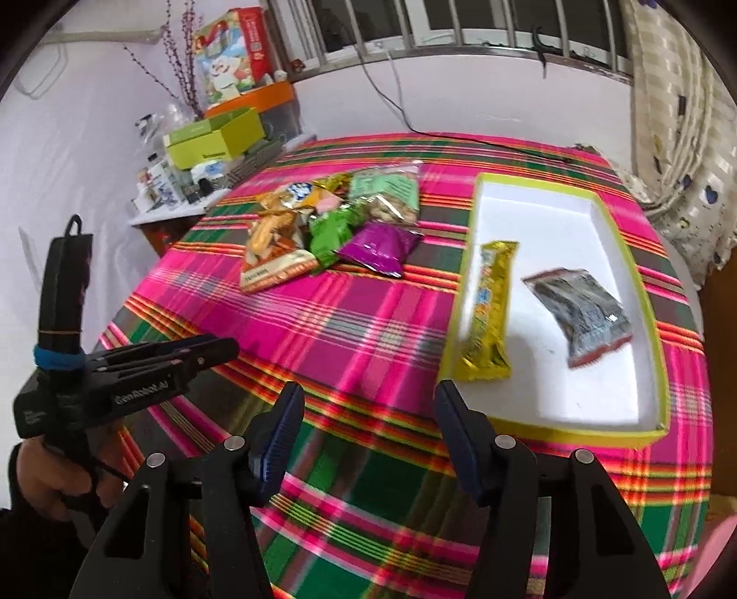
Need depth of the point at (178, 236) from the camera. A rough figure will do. Roughly 96cm.
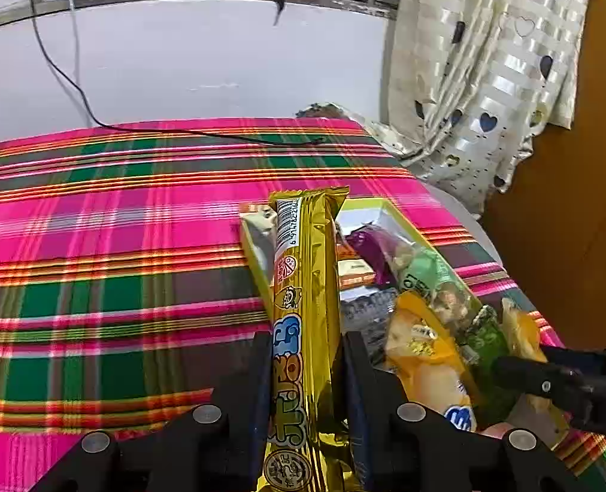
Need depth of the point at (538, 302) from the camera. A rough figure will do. Roughly 92cm.
